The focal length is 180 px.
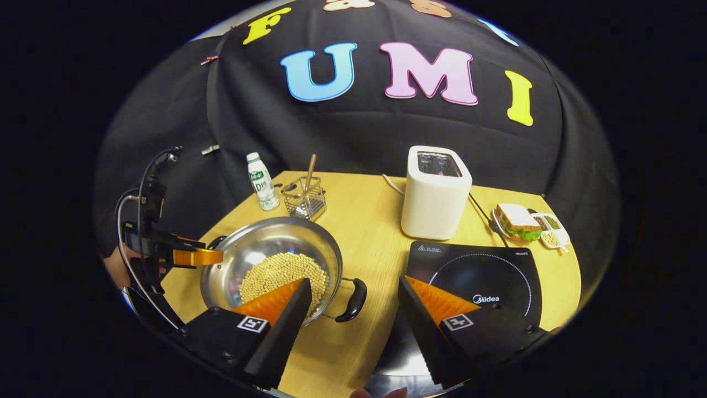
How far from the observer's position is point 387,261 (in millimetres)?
340

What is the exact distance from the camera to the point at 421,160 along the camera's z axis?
388 mm

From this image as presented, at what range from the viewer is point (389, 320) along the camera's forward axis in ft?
0.735

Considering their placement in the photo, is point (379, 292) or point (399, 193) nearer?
point (379, 292)

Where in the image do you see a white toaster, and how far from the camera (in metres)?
(436,190), 0.294 metres

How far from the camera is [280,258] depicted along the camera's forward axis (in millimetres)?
323

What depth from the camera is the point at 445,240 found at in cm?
36.3

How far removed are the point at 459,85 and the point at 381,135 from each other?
1.361ft

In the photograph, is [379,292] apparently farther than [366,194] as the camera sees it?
No

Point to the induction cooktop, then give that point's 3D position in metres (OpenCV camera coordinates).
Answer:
(475,273), at (0.200, 0.130, 0.223)

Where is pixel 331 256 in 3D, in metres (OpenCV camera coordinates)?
(-0.035, 0.096, 0.273)

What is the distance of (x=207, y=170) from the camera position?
682mm

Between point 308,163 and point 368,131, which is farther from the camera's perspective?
point 308,163

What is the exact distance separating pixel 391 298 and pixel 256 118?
881mm

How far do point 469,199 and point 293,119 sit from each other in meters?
0.774

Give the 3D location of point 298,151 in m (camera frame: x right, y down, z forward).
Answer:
(-0.252, -0.268, 0.756)

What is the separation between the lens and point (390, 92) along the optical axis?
0.541m

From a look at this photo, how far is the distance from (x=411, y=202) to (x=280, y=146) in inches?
25.85

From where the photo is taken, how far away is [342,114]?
64.0cm

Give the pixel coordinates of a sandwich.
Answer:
(517,222)
